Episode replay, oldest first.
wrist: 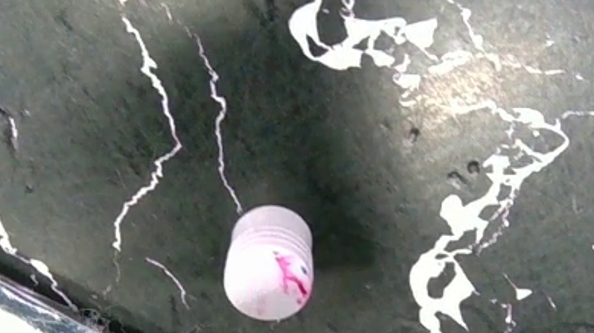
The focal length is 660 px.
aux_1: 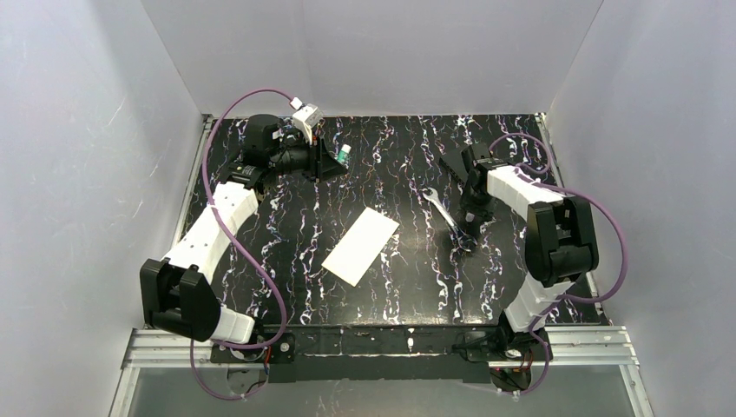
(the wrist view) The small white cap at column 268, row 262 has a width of 2 cm.
